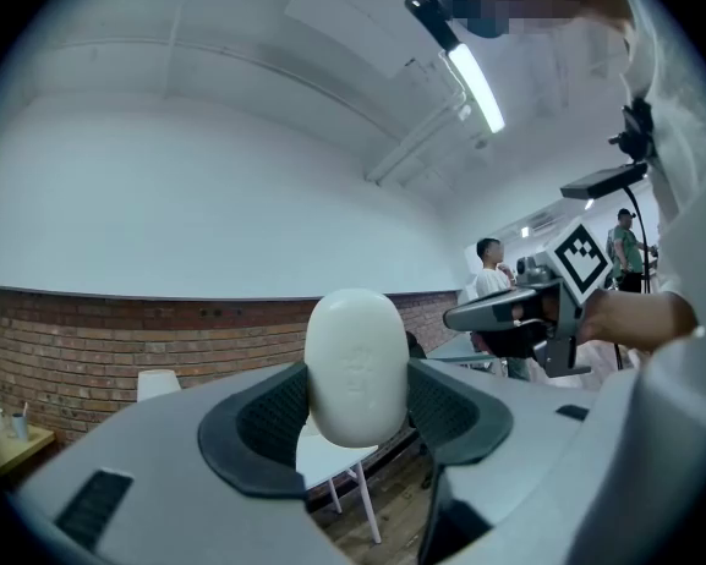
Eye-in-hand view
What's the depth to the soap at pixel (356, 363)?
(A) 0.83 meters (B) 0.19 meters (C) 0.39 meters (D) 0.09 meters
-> D
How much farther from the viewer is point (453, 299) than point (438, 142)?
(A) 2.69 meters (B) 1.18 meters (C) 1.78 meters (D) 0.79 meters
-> D
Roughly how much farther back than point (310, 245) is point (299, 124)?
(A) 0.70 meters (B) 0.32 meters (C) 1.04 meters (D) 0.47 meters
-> B
